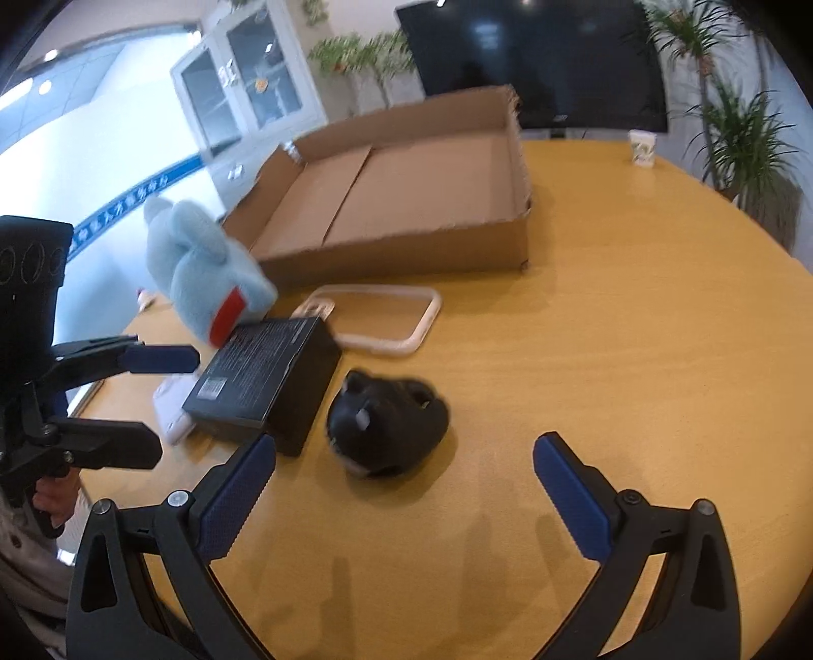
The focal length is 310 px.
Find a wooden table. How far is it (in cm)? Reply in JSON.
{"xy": [610, 329], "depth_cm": 20.7}
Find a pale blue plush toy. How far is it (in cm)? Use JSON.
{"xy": [202, 263], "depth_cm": 24.5}
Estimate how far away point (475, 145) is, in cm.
43.0
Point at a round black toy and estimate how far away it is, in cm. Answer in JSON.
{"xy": [385, 420], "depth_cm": 14.1}
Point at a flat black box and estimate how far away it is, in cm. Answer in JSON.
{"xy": [265, 370], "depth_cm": 20.5}
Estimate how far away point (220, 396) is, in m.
0.201
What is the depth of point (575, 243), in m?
0.306
